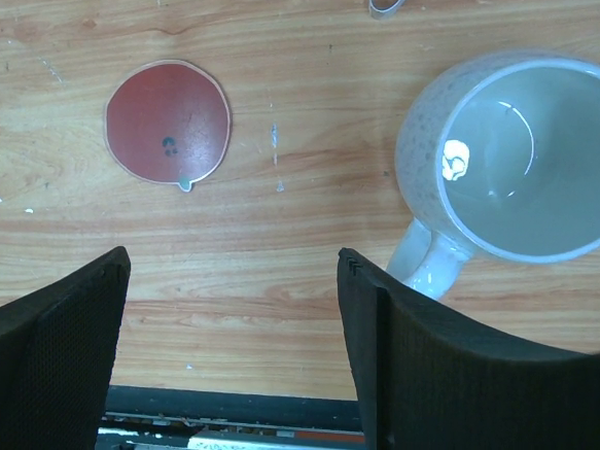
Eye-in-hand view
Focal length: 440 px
To set a sponge in the opposite half of the image from the off-white mug, should the robot put it in the right or left half?
left
To shove the off-white mug toward the middle of the image, which side of it do you press on, left or right?
right
